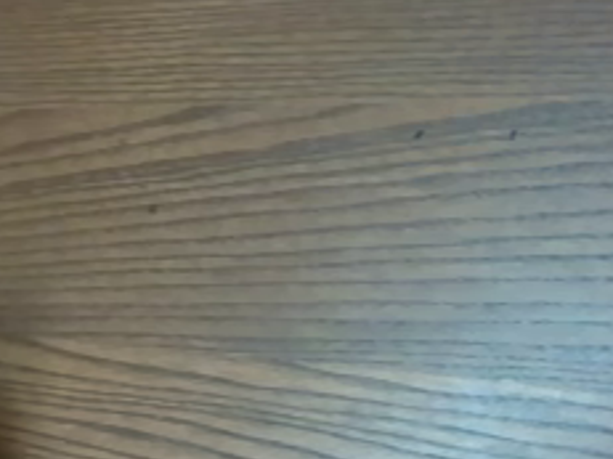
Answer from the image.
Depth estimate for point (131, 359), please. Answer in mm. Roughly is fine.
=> 397
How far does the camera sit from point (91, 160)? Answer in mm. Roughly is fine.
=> 433
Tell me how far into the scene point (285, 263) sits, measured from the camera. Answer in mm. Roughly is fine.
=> 391
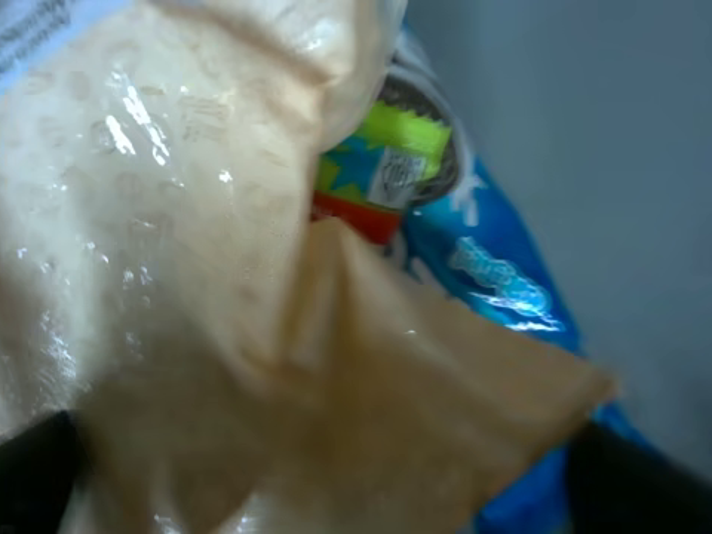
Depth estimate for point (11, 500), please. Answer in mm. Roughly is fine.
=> 69
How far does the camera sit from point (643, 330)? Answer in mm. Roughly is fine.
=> 177
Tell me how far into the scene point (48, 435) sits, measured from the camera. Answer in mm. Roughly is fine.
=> 78
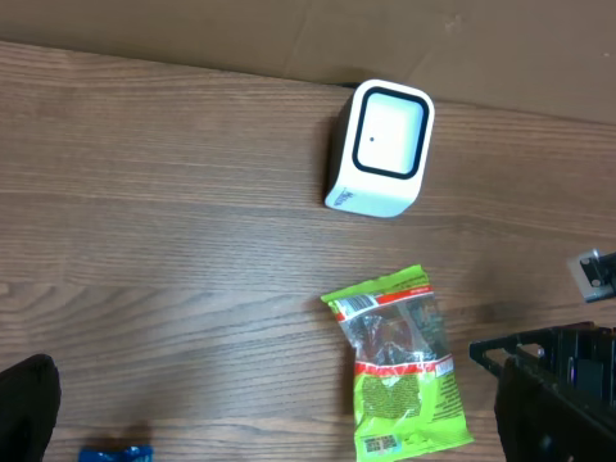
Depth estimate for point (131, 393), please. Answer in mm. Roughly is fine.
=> 368
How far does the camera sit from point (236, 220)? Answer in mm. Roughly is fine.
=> 437
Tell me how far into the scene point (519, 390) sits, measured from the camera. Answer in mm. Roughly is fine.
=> 80
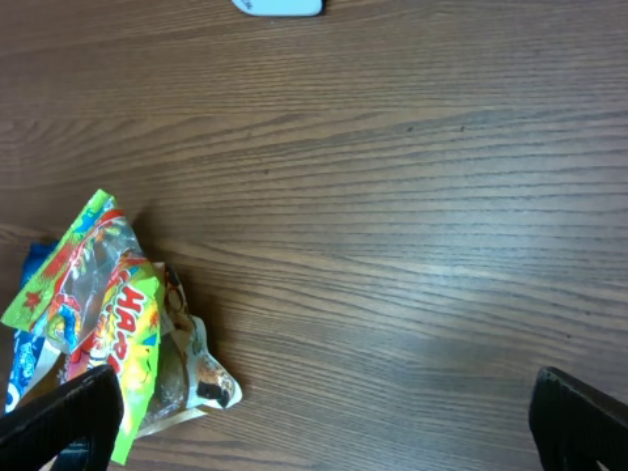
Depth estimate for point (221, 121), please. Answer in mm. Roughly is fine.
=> 401
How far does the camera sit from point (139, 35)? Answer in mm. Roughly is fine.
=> 452
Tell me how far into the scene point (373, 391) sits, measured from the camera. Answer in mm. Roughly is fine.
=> 321
